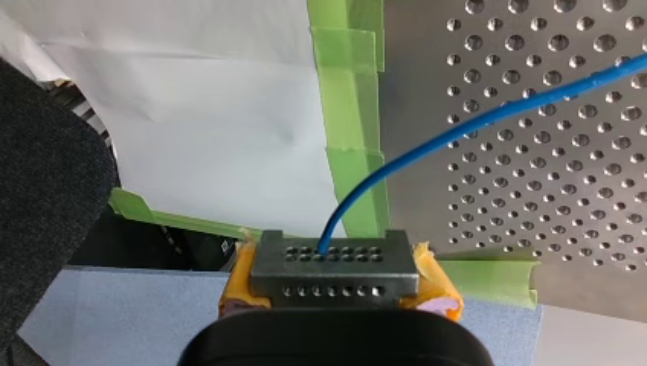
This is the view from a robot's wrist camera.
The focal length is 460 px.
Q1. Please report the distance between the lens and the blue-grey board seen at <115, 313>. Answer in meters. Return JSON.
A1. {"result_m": 0.53}

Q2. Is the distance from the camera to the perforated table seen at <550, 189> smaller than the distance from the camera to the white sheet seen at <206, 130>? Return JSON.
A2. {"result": true}

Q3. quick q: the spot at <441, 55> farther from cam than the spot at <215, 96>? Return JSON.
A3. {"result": false}

